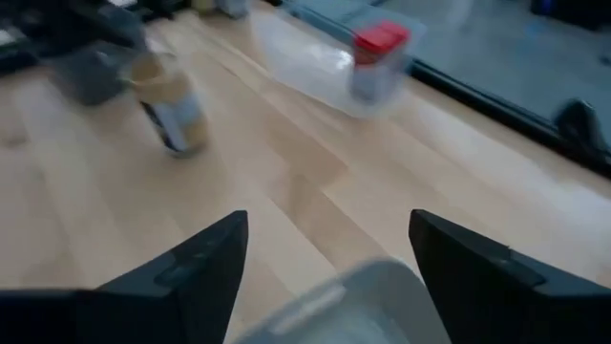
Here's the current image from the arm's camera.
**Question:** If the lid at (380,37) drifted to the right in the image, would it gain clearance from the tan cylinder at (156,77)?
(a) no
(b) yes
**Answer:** b

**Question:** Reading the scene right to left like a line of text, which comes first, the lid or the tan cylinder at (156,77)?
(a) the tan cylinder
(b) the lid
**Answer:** b

